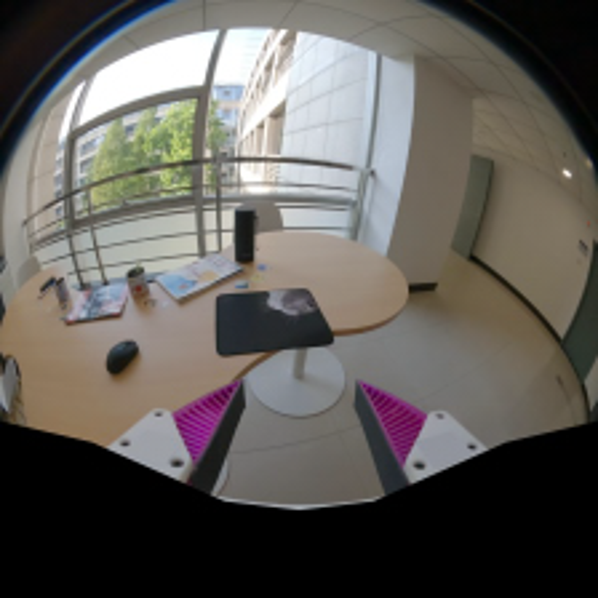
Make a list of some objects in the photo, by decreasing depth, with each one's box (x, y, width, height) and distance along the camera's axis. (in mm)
- white chair: [243, 200, 40, 32]; 1593 mm
- black cylindrical speaker: [235, 206, 21, 56]; 796 mm
- colorful magazine: [155, 254, 88, 45]; 729 mm
- black mouse pad: [216, 288, 118, 67]; 638 mm
- patterned cup: [128, 267, 22, 32]; 609 mm
- black computer mouse: [107, 339, 32, 35]; 434 mm

